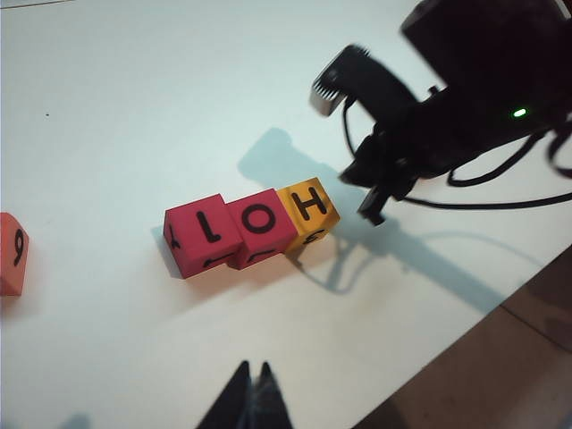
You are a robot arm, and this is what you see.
Q: Given that the pink block located at (201, 234) won't move, must the orange block located at (12, 234) go left or right to reach it?
(a) left (b) right
A: (b) right
Q: Across the image, toward the yellow block located at (308, 206), which way does the pink block located at (201, 234) need to go? Left or right?
(a) right (b) left
A: (a) right
